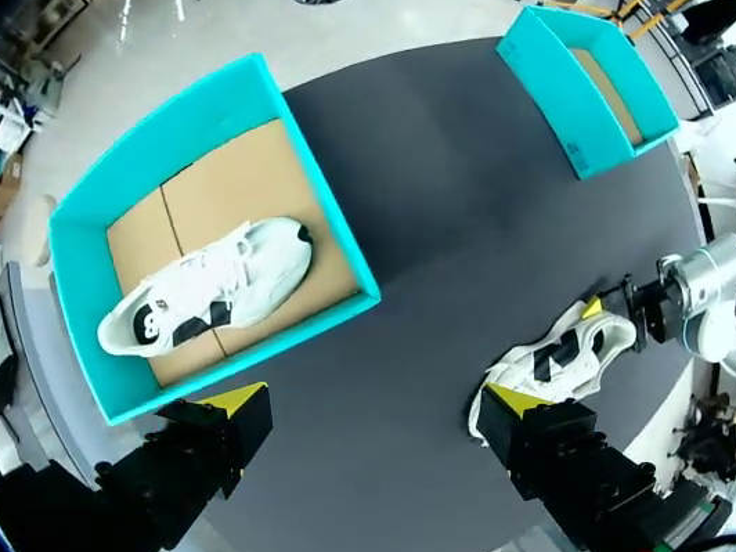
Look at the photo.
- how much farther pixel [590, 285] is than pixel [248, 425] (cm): 32
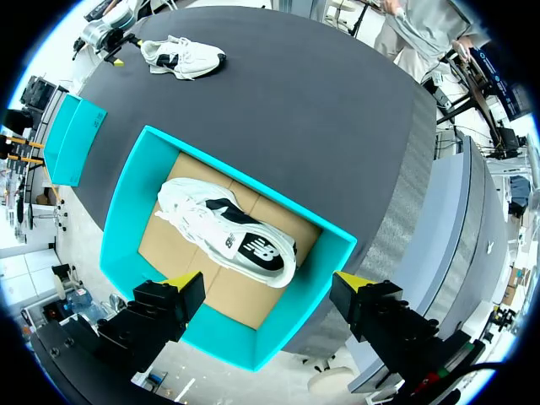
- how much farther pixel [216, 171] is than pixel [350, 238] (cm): 14
